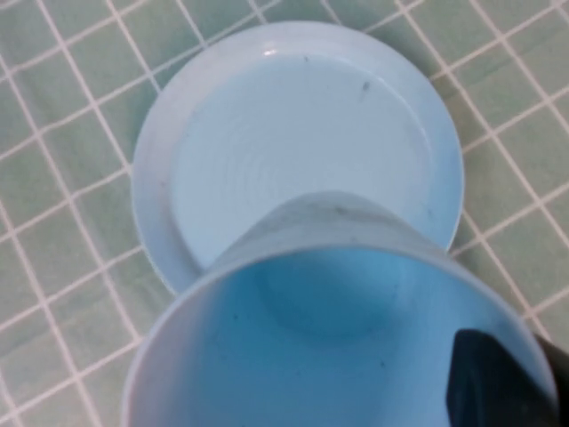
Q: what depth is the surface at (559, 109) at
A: 337 mm
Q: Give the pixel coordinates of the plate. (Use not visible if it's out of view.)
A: (293, 124)
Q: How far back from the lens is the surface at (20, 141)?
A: 353 mm
